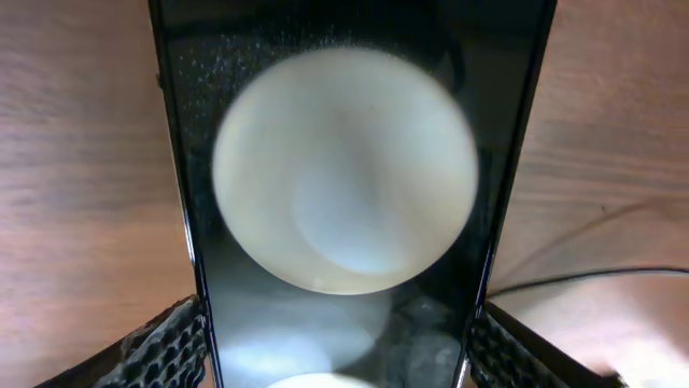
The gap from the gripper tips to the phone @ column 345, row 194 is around 3.8 centimetres.
